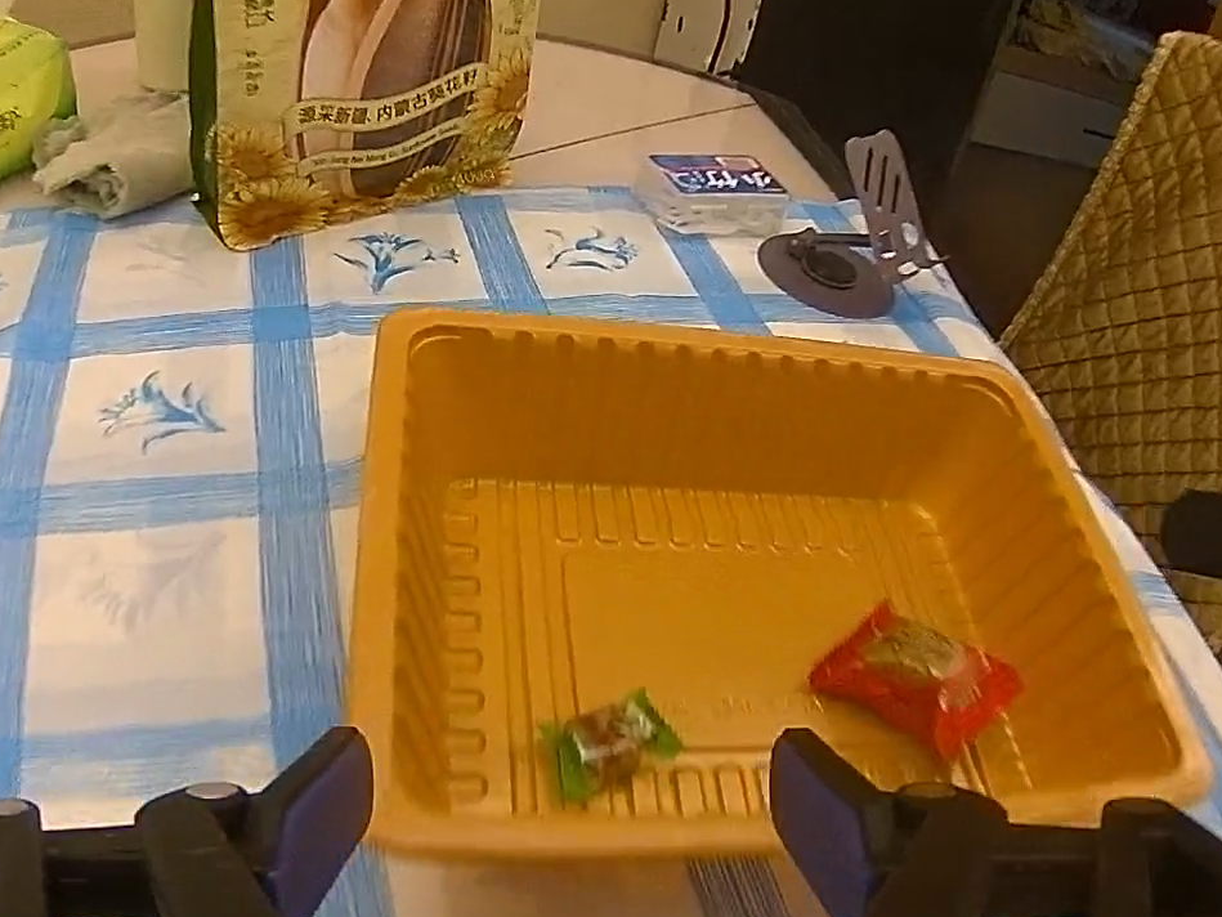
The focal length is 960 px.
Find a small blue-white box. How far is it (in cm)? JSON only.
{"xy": [717, 188], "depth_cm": 54.9}
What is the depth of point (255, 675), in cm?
31.1
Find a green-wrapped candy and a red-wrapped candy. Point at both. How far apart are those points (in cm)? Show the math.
Green-wrapped candy: pixel (608, 738), depth ≈ 29.9 cm
Red-wrapped candy: pixel (917, 674), depth ≈ 31.5 cm
Difference in the image plane ≈ 10.9 cm
Depth difference = 31.5 - 29.9 = 1.6 cm
Distance = sqrt(difference in the image plane^2 + depth difference^2) = sqrt(10.9^2 + 1.6^2) = 11.0 cm
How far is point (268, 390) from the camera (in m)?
0.407
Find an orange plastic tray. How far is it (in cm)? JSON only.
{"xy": [728, 381], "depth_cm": 37.9}
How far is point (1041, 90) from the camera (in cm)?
280.8
